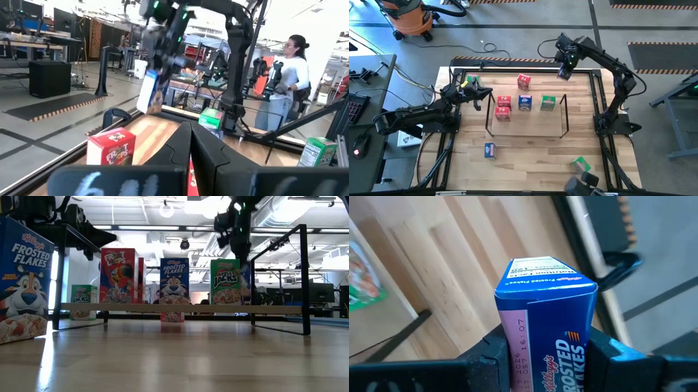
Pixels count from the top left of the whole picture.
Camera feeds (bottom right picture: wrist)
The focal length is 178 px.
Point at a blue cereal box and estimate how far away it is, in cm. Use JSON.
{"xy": [545, 321], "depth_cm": 7.1}
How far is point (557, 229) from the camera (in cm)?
28.2
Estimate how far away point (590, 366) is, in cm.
7.3
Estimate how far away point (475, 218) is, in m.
0.26
